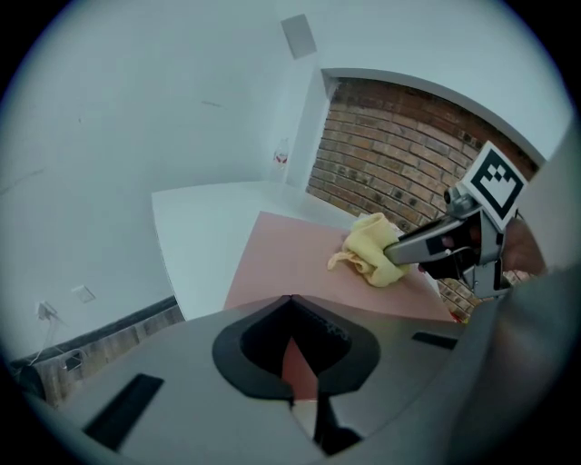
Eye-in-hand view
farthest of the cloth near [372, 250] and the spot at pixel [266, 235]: spot at pixel [266, 235]
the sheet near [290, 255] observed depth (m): 0.165
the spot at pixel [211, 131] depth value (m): 0.423
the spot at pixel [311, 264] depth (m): 0.159
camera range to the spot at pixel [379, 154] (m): 0.556
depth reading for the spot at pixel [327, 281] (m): 0.146
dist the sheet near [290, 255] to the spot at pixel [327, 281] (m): 0.053
